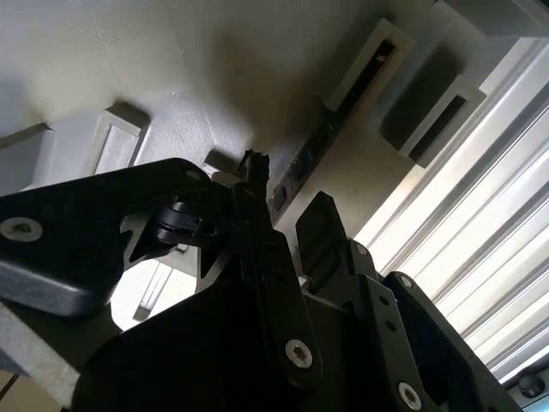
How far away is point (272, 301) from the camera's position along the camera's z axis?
71 mm

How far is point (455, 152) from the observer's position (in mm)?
168

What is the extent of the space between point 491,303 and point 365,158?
0.14 m

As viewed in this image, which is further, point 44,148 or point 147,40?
point 44,148

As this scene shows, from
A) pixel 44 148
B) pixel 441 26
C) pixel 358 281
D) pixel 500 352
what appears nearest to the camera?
pixel 358 281

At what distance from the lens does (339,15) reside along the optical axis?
135 mm

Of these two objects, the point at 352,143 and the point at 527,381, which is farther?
the point at 527,381

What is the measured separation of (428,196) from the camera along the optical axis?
0.591 feet

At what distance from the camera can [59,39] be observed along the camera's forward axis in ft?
0.45

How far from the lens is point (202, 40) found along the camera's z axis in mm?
138

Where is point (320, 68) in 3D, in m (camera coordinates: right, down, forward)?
(0.020, -0.058, 0.144)

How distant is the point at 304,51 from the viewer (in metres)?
0.14

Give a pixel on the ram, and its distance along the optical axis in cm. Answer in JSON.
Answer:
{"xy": [304, 159], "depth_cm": 15.4}

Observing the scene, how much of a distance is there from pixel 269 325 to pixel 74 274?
38 mm

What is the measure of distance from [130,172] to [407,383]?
0.08 m

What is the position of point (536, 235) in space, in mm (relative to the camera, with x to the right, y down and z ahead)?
(150, 17, 191)

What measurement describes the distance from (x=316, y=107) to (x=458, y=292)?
0.495 ft

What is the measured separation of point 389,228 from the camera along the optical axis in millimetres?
190
